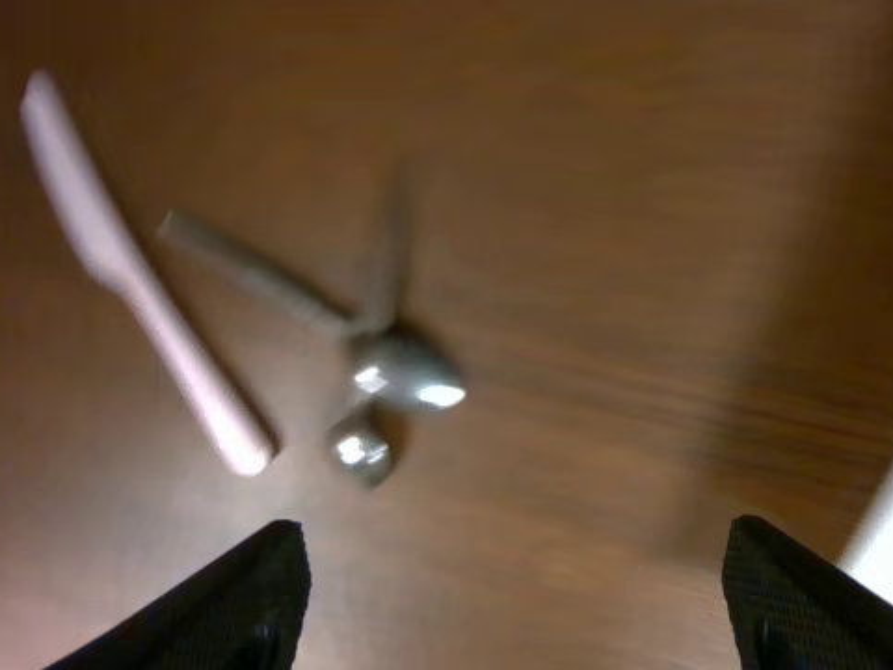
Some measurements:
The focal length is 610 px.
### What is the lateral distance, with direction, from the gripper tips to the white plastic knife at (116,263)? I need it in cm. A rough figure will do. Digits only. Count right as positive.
-16

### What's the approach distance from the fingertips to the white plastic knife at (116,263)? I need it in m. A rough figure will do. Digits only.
0.16

